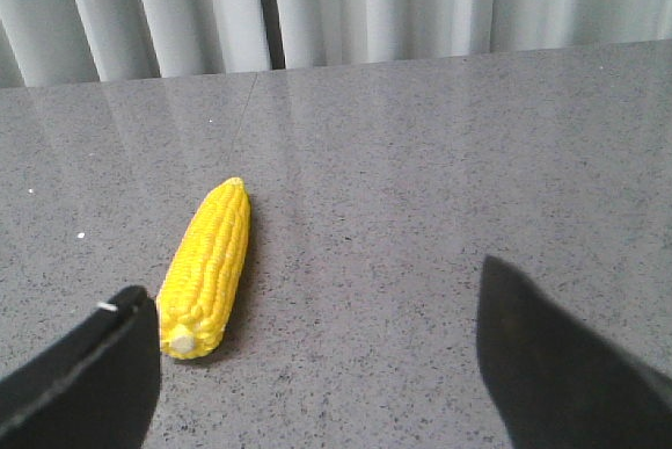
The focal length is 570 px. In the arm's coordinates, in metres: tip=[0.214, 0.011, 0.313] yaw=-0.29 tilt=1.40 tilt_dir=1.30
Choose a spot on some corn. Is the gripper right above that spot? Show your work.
Corn: pixel (199, 287)
Going straight down, the gripper lands: below the picture
Gap right in the picture: about -0.095 m
Gap up in the picture: about 0.187 m
Picture right, in the arm's axes = (cos(yaw), sin(yaw)) = (cos(-0.29), sin(-0.29)) = (0.958, -0.286)
Picture up, in the arm's axes = (-sin(yaw), cos(yaw)) = (0.286, 0.958)
Move = gap right * picture right + gap up * picture up = -0.095 * (0.958, -0.286) + 0.187 * (0.286, 0.958) = (-0.038, 0.206) m
Target = tip + move = (0.214, 0.011) + (-0.038, 0.206) = (0.176, 0.217) m
Length of the move = sqrt((-0.038)^2 + 0.206^2) = 0.209 m
Lined up (within 0.02 m)? 0.209 >= 0.02, so no
